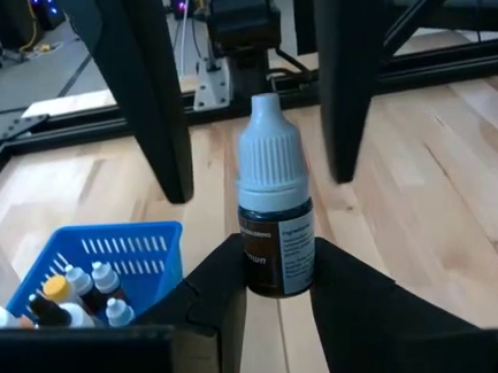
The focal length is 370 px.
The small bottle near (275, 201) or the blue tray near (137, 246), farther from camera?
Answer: The blue tray
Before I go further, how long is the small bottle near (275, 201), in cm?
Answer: 4.8cm
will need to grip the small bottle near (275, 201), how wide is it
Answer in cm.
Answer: 1.6cm
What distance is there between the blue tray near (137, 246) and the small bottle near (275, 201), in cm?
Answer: 24.9cm
